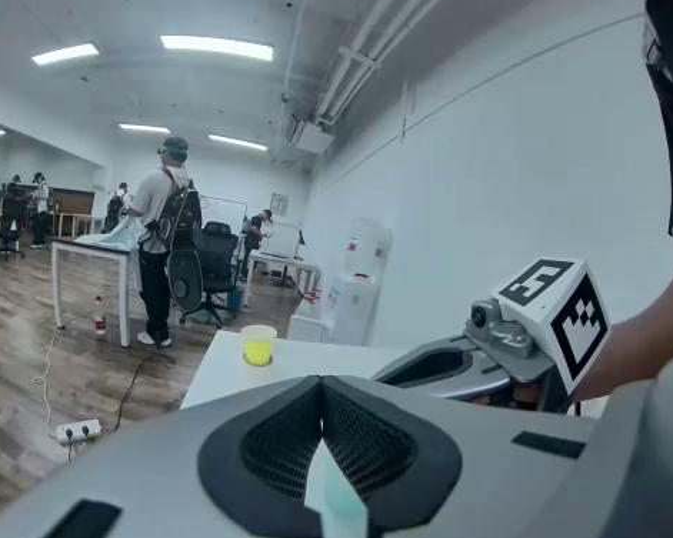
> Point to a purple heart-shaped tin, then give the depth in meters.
Not visible.
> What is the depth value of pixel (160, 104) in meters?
~2.99 metres.
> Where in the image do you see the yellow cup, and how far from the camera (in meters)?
(259, 346), 0.41 metres
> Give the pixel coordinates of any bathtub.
Not in the image.
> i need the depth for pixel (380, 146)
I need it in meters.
~2.02 metres.
